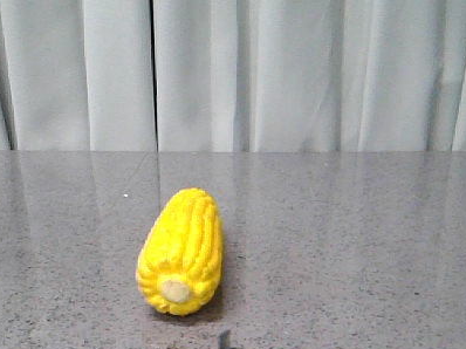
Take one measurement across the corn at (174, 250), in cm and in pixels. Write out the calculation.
Physical size ≈ 5.1 cm
Edges: (140, 249), (222, 253)
Size in pixels = √((222 - 140)² + (253 - 249)²) = 82 px
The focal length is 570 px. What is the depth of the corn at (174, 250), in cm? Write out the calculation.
Depth = focal length × physical size / size in pixels = 570 × 5.1 / 82 = 35.5 cm
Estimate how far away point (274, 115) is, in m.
0.76
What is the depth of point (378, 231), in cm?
49.1
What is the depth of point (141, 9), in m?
0.71
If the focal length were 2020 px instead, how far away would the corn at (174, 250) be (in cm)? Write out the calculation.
Depth = focal length × physical size / size in pixels = 2020 × 5.1 / 82 = 125.6 cm
